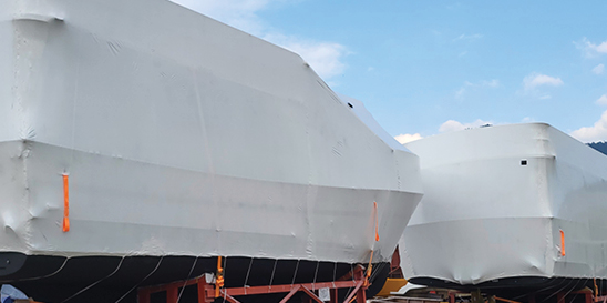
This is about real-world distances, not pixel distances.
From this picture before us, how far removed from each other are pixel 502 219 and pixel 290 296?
16.7ft

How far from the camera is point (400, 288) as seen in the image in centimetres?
2269

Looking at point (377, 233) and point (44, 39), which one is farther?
point (377, 233)

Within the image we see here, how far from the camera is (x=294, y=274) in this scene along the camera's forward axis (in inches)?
341

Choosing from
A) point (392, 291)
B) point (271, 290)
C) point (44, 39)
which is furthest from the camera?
point (392, 291)

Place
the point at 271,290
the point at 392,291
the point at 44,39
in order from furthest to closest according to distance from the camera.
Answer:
the point at 392,291
the point at 271,290
the point at 44,39

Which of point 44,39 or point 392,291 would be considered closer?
point 44,39

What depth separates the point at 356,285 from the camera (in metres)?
9.64

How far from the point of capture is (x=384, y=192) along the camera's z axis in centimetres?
996

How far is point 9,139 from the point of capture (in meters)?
5.76

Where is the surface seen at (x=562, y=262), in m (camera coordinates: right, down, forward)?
(4.47, 1.91, 12.19)

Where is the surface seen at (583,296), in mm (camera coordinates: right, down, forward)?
(5757, 2985, 14479)

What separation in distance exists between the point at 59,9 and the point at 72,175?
144 centimetres

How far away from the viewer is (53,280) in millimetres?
6438

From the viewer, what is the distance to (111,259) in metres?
6.44

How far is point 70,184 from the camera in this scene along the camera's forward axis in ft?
19.9

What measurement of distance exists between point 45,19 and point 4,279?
2.19m

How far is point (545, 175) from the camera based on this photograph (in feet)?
40.2

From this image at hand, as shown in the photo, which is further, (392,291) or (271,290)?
(392,291)

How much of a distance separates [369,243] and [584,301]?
7.27 meters

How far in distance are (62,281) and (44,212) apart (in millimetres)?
996

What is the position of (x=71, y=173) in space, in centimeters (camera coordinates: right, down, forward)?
(-194, 19, 606)

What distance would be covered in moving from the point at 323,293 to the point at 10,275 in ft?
14.2
